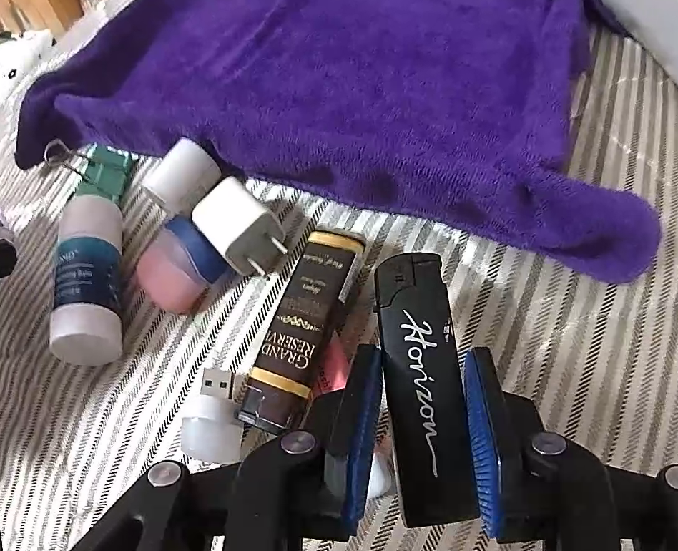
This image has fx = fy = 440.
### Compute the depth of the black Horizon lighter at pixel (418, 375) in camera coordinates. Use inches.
4.3 in

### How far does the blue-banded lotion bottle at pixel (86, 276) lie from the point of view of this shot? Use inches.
6.8 in

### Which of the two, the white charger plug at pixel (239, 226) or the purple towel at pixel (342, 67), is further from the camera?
the purple towel

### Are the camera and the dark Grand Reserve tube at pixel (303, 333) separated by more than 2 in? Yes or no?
yes

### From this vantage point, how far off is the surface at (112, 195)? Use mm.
226 mm

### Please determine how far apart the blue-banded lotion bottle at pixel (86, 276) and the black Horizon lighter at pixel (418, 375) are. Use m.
0.150 m

